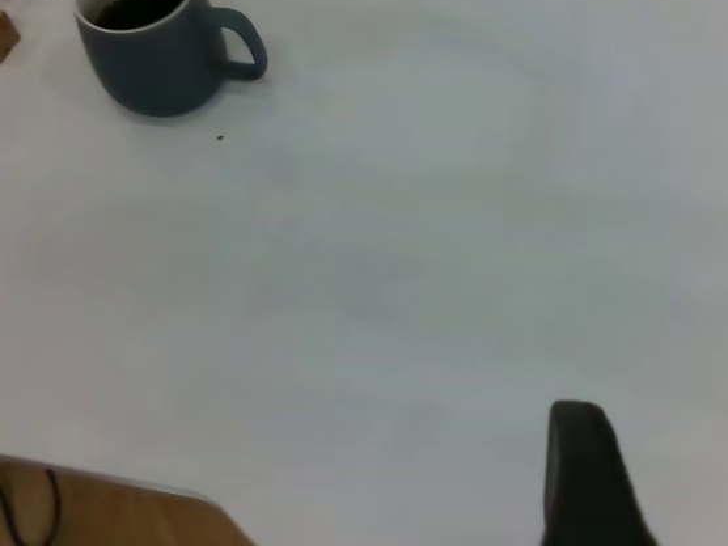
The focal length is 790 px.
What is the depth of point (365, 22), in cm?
64.8
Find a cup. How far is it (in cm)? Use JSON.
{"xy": [156, 41], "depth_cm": 53.8}
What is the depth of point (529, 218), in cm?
55.2
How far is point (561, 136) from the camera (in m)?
0.588
